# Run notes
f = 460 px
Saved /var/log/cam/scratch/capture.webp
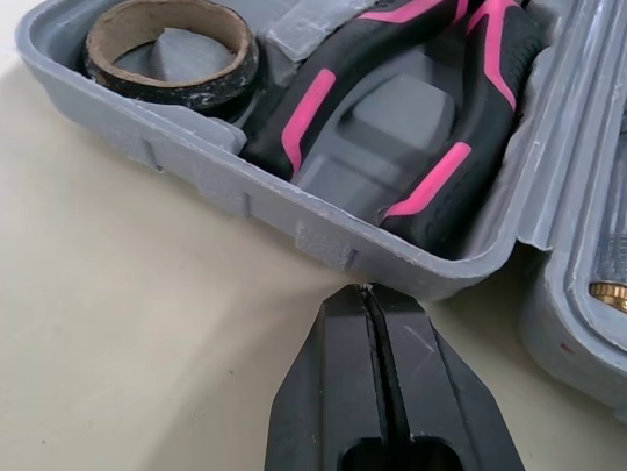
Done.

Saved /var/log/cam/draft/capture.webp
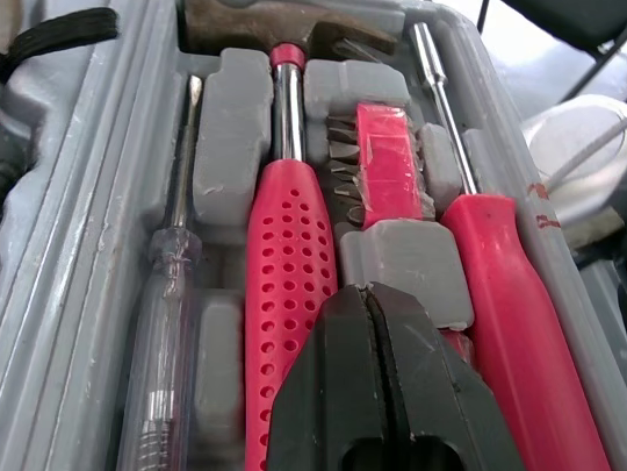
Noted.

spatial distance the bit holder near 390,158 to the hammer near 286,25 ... 6.3 centimetres
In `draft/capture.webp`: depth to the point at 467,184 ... 13.1 centimetres
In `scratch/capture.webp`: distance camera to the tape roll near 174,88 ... 10.0 centimetres
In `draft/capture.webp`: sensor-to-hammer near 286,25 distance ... 15.4 centimetres
